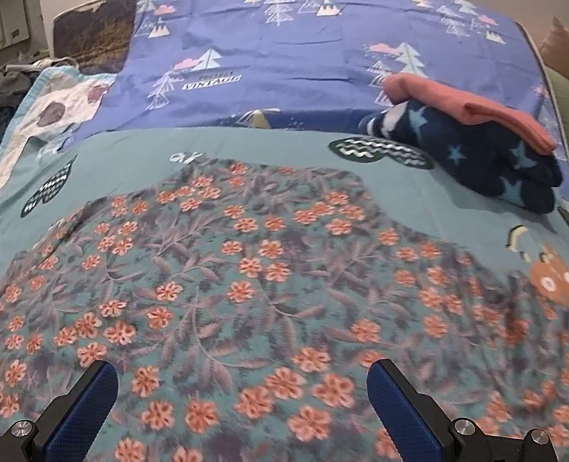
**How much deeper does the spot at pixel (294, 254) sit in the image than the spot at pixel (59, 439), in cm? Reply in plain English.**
Roughly 18.0 cm farther from the camera.

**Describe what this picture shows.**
A flower-patterned cloth is spread on a bed in front of two gripper fingers, with folded fabrics on the right and a tree-print cover behind.

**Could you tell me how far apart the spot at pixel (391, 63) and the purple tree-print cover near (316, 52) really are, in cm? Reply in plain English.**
roughly 20.4 cm

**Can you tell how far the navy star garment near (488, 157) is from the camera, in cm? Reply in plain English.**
Looks like 31.5 cm.

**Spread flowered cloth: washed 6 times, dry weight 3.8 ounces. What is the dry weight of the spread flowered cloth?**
The spread flowered cloth has a dry weight of 3.8 ounces.

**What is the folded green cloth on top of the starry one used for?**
The folded cloth on top of the starry one is pink, not green, and its use can't be told from the photo.

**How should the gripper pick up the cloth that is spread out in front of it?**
Pinch an edge and lift gently.

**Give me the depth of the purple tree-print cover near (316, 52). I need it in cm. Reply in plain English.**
It's about 76.1 cm away.

